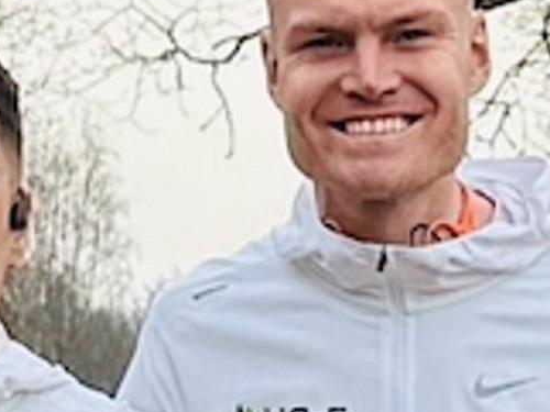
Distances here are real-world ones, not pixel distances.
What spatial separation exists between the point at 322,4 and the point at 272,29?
0.14 m

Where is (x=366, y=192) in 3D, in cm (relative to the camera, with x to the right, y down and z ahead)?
(13, -2, 314)

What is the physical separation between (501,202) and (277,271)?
1.18 ft

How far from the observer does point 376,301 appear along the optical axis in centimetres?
320

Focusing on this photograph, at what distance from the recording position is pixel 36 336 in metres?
26.6

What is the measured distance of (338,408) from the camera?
3.19 meters

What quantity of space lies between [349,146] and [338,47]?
0.15 metres

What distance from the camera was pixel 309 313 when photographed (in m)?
3.25

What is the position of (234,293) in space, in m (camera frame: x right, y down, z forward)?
(-0.06, 0.14, 3.37)

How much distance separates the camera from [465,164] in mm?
3480

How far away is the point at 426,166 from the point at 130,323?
27065 mm

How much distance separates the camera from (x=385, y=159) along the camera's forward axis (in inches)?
122

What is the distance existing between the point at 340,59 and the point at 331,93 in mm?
57

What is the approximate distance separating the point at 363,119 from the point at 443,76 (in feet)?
0.44

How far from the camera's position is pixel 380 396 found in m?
3.17

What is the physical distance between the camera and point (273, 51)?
326cm

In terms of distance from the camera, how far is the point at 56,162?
3130 cm

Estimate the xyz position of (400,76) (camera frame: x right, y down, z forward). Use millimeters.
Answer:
(181, -187, 3111)
